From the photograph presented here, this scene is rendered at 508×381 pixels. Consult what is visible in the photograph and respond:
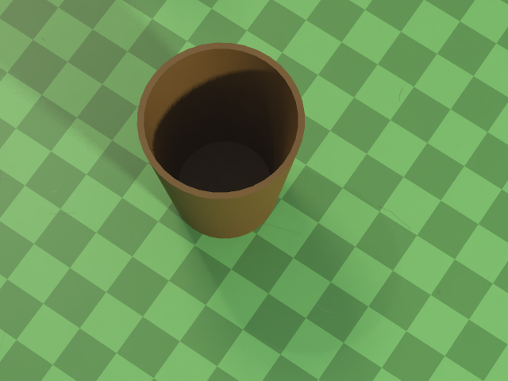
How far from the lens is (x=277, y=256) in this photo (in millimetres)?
861

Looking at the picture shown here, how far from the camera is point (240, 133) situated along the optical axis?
0.866 meters

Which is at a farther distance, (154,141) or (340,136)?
(340,136)

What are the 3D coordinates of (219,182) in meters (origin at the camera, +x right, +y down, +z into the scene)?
(-0.017, -0.004, 0.869)

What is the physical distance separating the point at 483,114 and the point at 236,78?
14.0 cm

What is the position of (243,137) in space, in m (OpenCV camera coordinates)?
(-0.005, -0.026, 0.869)

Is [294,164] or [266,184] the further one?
[294,164]

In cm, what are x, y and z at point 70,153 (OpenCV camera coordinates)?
(-9.1, -1.8, 87.9)

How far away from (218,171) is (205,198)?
0.097m

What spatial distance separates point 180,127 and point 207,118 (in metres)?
0.016

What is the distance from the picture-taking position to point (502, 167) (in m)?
0.875

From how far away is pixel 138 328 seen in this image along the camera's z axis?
2.786ft

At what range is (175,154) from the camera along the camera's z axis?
0.853 metres

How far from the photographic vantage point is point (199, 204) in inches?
31.10

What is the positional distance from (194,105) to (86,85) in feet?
0.260

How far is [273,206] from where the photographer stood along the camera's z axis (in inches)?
33.64

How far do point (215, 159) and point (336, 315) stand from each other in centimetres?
9.8

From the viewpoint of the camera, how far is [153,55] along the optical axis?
35.27 inches

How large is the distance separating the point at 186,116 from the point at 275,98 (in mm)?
50

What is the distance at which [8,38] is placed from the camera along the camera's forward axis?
0.899 meters
